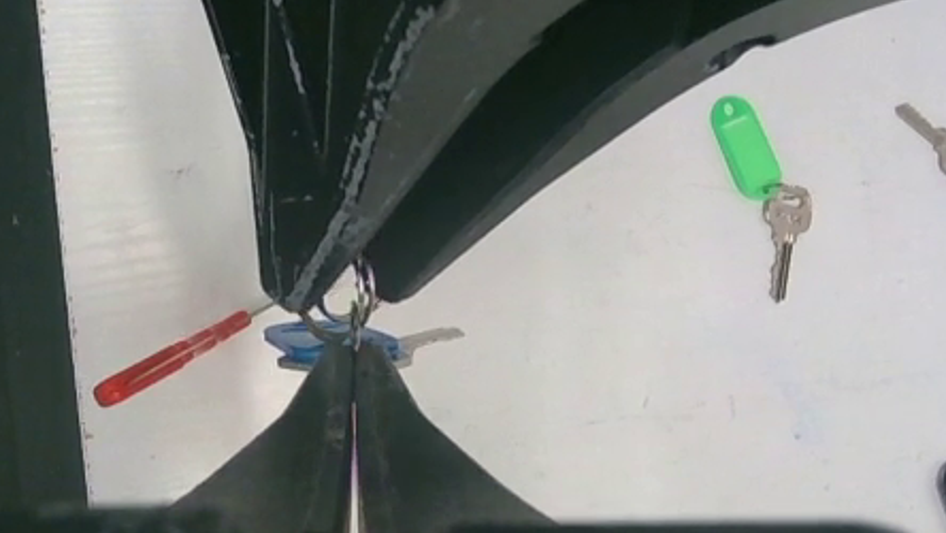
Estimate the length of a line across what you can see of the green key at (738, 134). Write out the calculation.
Physical size ≈ 4.8 cm
Edges: (722, 98), (767, 197)
Size in pixels = √((767 - 722)² + (197 - 98)²) = 109 px
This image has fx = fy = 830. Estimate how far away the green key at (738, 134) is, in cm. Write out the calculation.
Distance = focal length · physical size / size in pixels = 830 · 4.8 / 109 = 36.6 cm
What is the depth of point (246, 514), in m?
0.077
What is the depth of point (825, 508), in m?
0.370
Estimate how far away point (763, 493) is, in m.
0.361
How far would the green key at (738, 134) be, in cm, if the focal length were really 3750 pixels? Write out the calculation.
Distance = focal length · physical size / size in pixels = 3750 · 4.8 / 109 = 165.1 cm
